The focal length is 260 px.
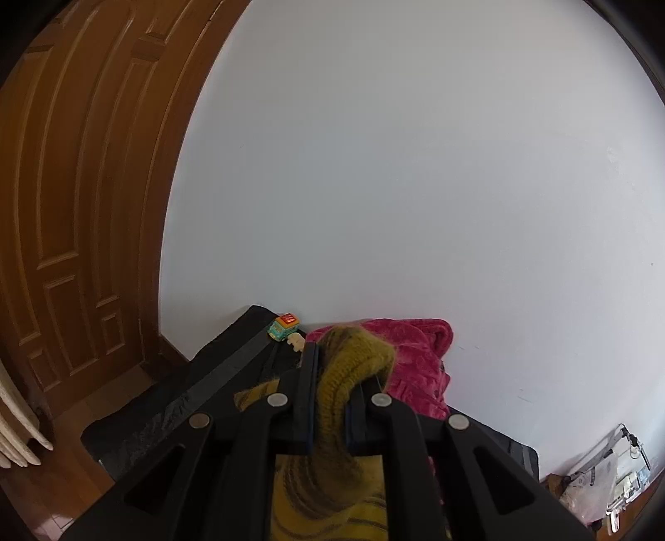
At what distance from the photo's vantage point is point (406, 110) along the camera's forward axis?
0.497m

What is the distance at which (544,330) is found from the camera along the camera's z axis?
19.11 inches

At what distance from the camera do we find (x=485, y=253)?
1.683ft

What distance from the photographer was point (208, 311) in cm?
92.1

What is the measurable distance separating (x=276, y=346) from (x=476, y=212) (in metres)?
0.586

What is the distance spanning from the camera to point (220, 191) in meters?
0.758

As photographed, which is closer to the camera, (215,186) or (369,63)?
(369,63)

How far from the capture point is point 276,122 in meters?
0.623

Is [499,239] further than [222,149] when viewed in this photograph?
No

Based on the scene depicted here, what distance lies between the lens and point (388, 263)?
1.993 ft

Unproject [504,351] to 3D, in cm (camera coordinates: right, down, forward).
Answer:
(46.3, 19.0, 54.5)

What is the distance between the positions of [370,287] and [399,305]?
0.086 m

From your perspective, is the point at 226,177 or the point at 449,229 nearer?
the point at 449,229

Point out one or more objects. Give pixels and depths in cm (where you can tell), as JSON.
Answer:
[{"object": "sweater", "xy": [349, 375], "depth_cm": 8.8}, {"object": "small toy car", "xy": [284, 326], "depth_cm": 65.4}, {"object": "brown wooden door", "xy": [75, 208]}, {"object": "crumpled pink fleece garment", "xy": [416, 358], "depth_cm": 54.6}]

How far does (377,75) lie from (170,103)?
722 mm

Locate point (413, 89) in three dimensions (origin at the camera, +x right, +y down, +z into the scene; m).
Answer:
(0.204, -0.470, 0.476)

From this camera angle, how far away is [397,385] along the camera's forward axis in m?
0.501

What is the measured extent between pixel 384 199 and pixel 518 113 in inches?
17.26
